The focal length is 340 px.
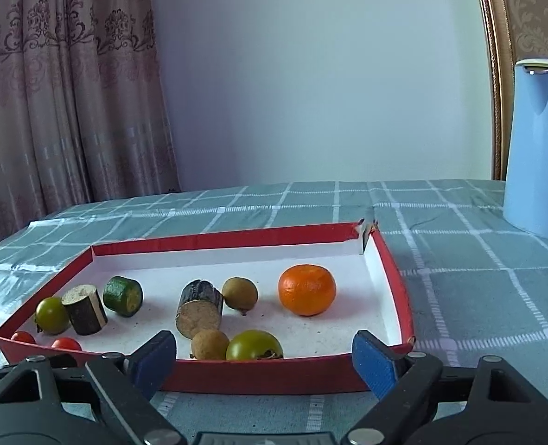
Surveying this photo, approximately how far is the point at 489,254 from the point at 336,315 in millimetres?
199

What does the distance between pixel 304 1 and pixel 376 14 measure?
0.24m

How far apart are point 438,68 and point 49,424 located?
44.51 inches

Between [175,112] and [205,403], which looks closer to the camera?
[205,403]

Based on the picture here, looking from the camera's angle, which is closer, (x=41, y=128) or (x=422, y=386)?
(x=422, y=386)

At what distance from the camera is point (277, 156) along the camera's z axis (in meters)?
1.24

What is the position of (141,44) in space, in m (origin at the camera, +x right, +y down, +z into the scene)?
(-0.543, -0.755, 1.240)

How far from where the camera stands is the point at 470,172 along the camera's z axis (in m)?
0.95

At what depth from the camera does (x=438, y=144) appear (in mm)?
976

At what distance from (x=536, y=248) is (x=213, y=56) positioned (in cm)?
121.9

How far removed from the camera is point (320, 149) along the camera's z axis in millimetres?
1163

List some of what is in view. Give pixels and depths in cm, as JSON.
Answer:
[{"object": "orange", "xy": [307, 290], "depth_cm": 25.4}]

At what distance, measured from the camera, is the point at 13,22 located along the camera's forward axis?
0.70m

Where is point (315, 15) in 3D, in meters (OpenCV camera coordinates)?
(0.140, -0.691, 1.005)

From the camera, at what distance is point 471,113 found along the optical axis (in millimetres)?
893

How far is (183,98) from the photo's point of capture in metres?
1.32

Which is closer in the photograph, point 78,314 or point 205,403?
point 205,403

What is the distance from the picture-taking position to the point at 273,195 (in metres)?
0.62
